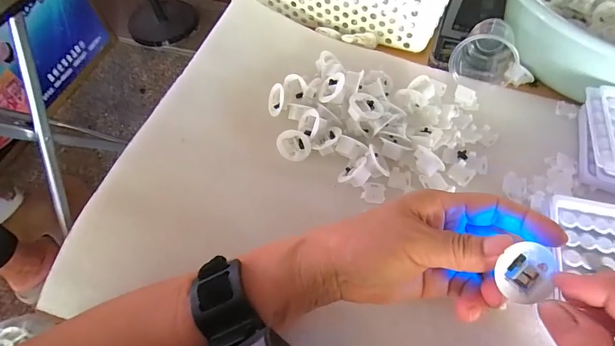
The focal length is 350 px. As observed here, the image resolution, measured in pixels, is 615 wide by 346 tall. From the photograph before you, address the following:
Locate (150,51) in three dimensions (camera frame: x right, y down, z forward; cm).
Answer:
(-66.6, -51.5, 148.2)

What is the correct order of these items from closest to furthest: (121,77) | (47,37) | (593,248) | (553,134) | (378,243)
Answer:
(378,243) → (593,248) → (553,134) → (47,37) → (121,77)

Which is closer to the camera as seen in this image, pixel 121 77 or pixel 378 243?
pixel 378 243

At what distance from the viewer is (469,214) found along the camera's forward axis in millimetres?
221

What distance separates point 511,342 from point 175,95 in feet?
1.154

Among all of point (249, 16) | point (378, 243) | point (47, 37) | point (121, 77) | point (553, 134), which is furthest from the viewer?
point (121, 77)

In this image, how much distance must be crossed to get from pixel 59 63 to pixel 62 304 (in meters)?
1.382

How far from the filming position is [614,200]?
12.47 inches

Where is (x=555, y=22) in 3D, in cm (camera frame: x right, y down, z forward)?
(23.2, -14.1, 32.8)

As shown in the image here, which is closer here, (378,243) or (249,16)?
(378,243)

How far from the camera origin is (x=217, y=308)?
0.215m

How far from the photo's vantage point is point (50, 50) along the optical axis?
49.83 inches

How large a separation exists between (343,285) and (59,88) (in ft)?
5.095

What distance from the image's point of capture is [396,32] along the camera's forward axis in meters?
0.414

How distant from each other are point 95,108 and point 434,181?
1.325 m

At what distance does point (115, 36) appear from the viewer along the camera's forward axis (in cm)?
167.1

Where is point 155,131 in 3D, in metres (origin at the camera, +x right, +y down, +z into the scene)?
(-0.143, -0.039, 0.331)

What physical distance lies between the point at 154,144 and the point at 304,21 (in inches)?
10.04

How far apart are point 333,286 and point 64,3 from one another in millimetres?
1550

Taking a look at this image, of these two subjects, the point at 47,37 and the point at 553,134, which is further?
the point at 47,37

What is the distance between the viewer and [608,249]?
0.848 feet

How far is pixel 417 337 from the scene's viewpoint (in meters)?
0.259

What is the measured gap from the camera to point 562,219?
0.270 m
